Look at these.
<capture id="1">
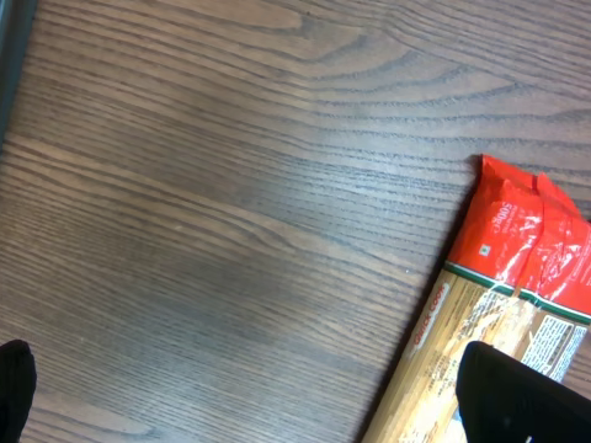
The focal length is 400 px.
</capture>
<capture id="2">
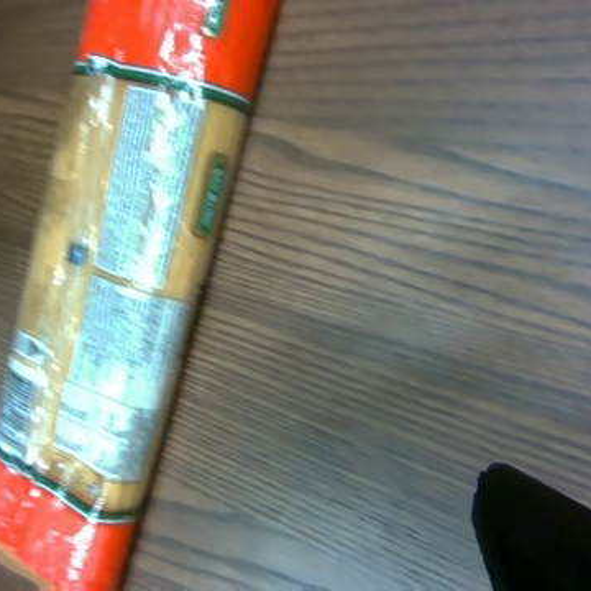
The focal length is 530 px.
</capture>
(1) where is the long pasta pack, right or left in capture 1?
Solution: Right
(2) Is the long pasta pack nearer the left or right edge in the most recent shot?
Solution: Left
